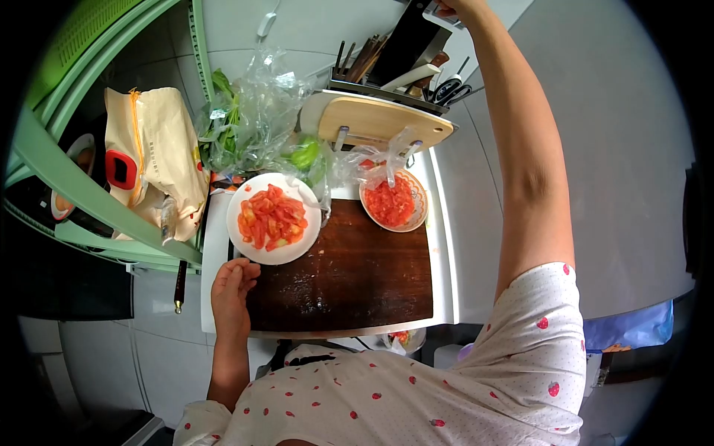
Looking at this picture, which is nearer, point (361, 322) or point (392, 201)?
point (361, 322)

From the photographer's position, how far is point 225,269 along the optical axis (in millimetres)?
297

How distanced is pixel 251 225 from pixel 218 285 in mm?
174

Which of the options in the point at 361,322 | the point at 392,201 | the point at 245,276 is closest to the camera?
the point at 245,276

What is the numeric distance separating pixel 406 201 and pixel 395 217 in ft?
0.20

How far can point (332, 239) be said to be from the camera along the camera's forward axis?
0.50 m

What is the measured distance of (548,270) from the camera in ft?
0.40

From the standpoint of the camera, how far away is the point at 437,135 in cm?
44.9

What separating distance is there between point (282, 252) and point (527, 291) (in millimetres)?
412

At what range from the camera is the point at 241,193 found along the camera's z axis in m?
0.44

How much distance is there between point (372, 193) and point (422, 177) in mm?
227

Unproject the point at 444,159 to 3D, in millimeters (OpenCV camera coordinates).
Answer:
(281, -190, 650)

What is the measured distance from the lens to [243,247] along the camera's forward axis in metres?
0.42

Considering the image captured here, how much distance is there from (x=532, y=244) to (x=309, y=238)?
0.39 m

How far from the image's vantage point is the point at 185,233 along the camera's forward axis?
321mm

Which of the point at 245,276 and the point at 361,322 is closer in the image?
the point at 245,276

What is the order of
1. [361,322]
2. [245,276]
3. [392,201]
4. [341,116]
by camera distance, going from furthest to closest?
[392,201] → [361,322] → [341,116] → [245,276]

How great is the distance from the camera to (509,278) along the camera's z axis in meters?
0.15

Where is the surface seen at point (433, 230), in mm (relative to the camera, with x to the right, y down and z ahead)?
(222, 28, 609)

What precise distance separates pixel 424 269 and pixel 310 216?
11.75 inches

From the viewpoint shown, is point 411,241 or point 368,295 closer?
point 368,295

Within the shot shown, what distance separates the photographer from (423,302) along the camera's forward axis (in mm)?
509

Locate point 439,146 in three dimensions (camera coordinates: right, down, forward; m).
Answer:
(0.275, -0.237, 0.661)
